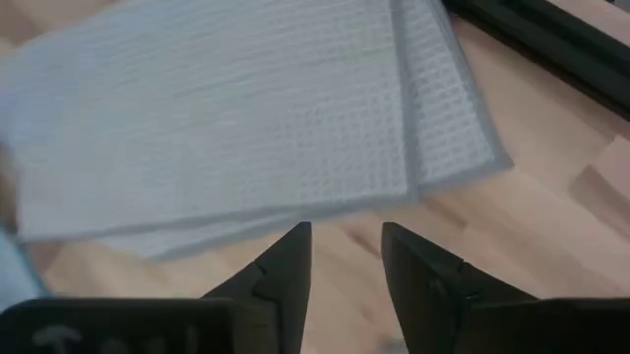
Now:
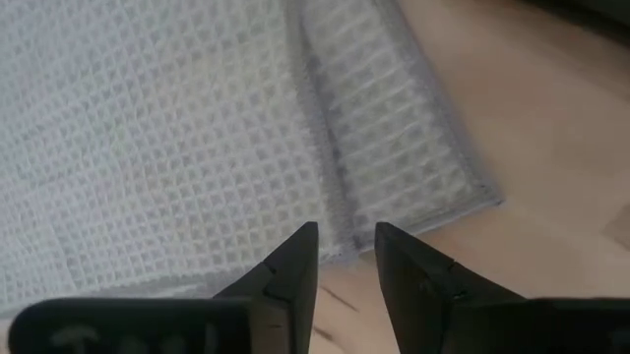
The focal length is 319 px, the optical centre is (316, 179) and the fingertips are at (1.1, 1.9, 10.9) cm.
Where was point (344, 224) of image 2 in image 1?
[412, 175]
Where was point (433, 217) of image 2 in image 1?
[469, 174]
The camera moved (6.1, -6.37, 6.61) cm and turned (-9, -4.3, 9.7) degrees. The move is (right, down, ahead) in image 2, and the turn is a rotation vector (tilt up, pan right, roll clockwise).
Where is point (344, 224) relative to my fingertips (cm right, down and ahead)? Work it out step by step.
In image 1: (412, 175)
Lens distortion: small
Without the rotation = (412, 175) rotated by (9, 4.3, -9.7) degrees = (434, 105)
Parallax in y = 105 − 224 = -119 px
Pixels from centre = 105 − 179 = -74 px
Depth = (focal length × move down − pixels from centre × move ahead) ÷ parallax = (319 × (-6.37) − (-74) × 6.61) ÷ (-119) = (-2032.03 − (-489.14)) ÷ (-119) = -1542.89 ÷ (-119) = 13.0 cm
Right of the camera = (x − centre x) × depth ÷ focal length = (344 − 316) × 13.0 ÷ 319 = 1.1 cm
Down from the camera = (y − centre y) × depth ÷ focal length = (224 − 179) × 13.0 ÷ 319 = 1.8 cm
Offset = (right, down, depth) − fingertips = (1.1, 1.8, 13.0) − (1.1, 1.9, 10.9) = (0.0, -0.1, 2.1) cm
Between the fingers? no
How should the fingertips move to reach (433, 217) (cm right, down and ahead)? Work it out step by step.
In image 1: (469, 174)
Lens distortion: small
Without the rotation = (469, 174) rotated by (9, 4.3, -9.7) degrees = (496, 93)
Parallax in y = 93 − 217 = -124 px
Pixels from centre = 93 − 179 = -86 px
Depth = (focal length × move down − pixels from centre × move ahead) ÷ parallax = (319 × (-6.37) − (-86) × 6.61) ÷ (-124) = (-2032.03 − (-568.46)) ÷ (-124) = -1463.57 ÷ (-124) = 11.8 cm
Right of the camera = (x − centre x) × depth ÷ focal length = (433 − 316) × 11.8 ÷ 319 = 4.3 cm
Down from the camera = (y − centre y) × depth ÷ focal length = (217 − 179) × 11.8 ÷ 319 = 1.4 cm
Offset = (right, down, depth) − fingertips = (4.3, 1.4, 11.8) − (1.1, 1.9, 10.9) = (3.2, -0.5, 0.9) cm
Between the fingers? maybe
